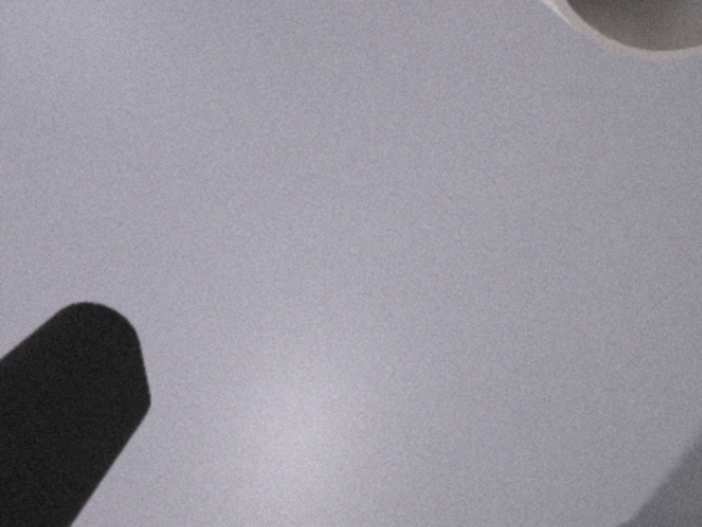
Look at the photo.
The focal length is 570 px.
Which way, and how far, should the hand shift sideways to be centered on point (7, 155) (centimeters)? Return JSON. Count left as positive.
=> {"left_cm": 21.7}
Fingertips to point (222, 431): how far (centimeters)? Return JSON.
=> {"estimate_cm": 31.8}
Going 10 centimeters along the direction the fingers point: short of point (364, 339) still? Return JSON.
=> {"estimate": true}
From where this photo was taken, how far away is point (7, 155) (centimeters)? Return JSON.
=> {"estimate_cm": 28.8}
